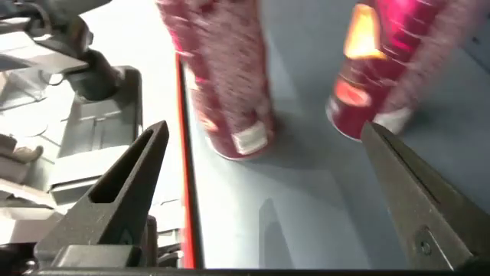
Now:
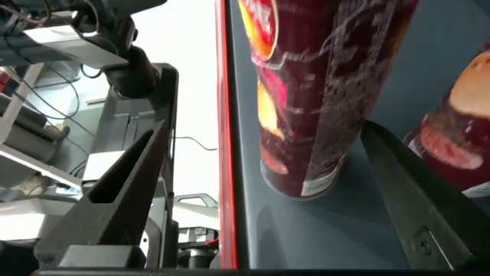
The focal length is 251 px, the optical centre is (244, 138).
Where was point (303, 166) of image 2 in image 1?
[222, 115]
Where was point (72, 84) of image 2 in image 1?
[40, 102]
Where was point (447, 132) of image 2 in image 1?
[346, 78]
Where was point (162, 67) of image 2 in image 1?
[125, 69]
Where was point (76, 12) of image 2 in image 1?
[27, 18]
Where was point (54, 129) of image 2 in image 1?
[26, 150]
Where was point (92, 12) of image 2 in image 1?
[40, 15]
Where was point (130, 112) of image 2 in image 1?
[95, 114]
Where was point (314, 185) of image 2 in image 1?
[246, 140]
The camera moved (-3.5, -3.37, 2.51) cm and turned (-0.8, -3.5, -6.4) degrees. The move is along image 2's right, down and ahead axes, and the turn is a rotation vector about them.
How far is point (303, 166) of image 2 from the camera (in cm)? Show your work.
Match in image 1: (222, 115)
Lens distortion: small
Corrected for the turn = (222, 115) rotated by (0.8, 3.5, 6.4) degrees = (240, 110)
Parallax in x = 240 - 303 = -63 px
Pixels from centre = 240 - 244 = -4 px
Depth = (focal length * move right - pixels from centre * move ahead) / parallax = (251 * (-3.5) - (-4) * 2.51) / (-63) = (-878.5 - (-10.04)) / (-63) = -868.46 / (-63) = 13.8 cm
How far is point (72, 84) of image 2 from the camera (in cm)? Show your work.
Match in image 1: (40, 102)
Lens distortion: small
Corrected for the turn = (40, 102) rotated by (0.8, 3.5, 6.4) degrees = (69, 79)
Parallax in y = 79 - 84 = -5 px, too small to triangulate
Depth by eye ~ 165.1 cm
